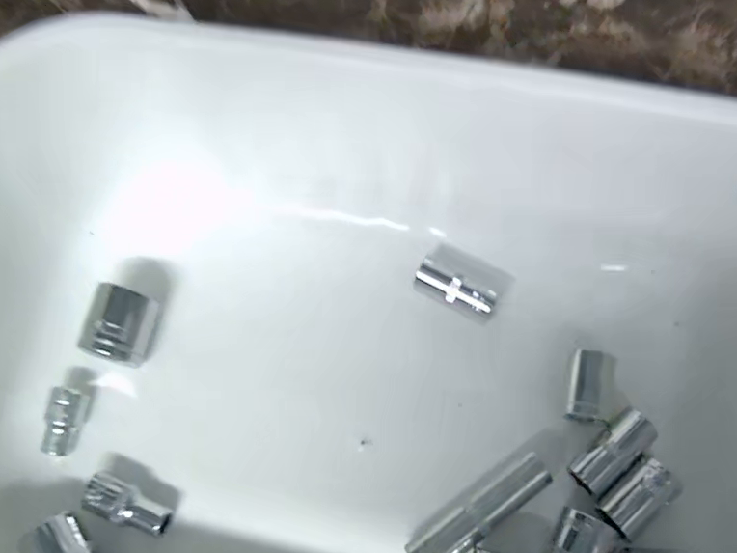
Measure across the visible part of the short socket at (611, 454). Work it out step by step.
Physical span ≈ 2.6 cm
Opposite edges: (581, 485), (647, 419)
Apparent span = √((647 − 581)² + (485 − 419)²) = 93 px
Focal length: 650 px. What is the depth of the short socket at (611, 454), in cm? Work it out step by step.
Distance = focal length × physical span / apparent span = 650 × 2.6 / 93 = 18.2 cm
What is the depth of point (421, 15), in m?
0.24
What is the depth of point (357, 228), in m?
0.21
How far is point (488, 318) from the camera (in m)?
0.20
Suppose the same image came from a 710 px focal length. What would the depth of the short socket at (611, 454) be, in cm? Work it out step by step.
Distance = focal length × physical span / apparent span = 710 × 2.6 / 93 = 19.8 cm
